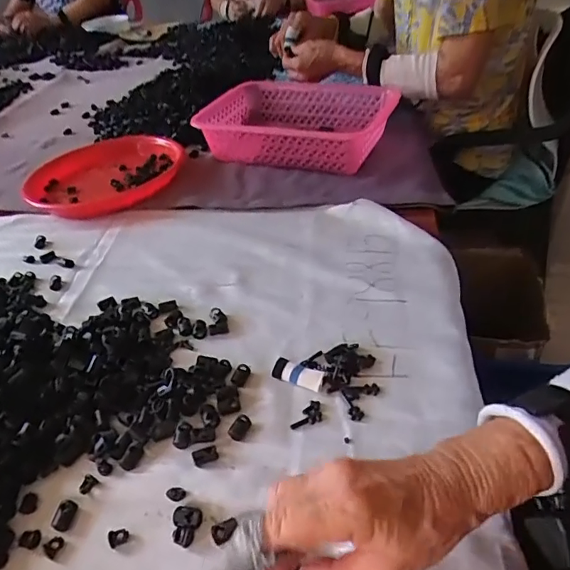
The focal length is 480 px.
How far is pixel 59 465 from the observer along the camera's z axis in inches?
15.40

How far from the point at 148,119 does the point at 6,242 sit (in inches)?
12.99

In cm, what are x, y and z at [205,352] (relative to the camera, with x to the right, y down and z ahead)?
(-7.8, 6.7, 47.8)

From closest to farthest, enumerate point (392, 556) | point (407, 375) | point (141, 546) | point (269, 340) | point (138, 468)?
point (392, 556), point (141, 546), point (138, 468), point (407, 375), point (269, 340)

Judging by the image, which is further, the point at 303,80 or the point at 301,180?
the point at 303,80

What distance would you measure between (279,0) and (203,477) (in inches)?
43.37

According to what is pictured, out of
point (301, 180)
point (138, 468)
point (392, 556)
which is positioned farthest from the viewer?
point (301, 180)

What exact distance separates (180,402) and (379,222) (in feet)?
1.026

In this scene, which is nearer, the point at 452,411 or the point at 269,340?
the point at 452,411

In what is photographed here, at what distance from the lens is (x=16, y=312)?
515 millimetres

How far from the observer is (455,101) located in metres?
0.655

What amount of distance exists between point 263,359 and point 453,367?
17.4cm

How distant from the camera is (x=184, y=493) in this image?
0.362 m

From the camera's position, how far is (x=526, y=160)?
2.377 feet

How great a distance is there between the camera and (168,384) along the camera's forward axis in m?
0.424

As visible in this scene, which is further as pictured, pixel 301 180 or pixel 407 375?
pixel 301 180

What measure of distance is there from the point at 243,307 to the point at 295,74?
428 mm

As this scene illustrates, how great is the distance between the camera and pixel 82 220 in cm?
69.6

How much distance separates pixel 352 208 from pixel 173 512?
396mm

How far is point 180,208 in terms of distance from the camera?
670 mm

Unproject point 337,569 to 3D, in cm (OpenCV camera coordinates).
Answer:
(2.8, 15.4, 26.1)

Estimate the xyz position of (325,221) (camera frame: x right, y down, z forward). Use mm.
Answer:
(51, -80, 609)

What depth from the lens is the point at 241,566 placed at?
25.7cm
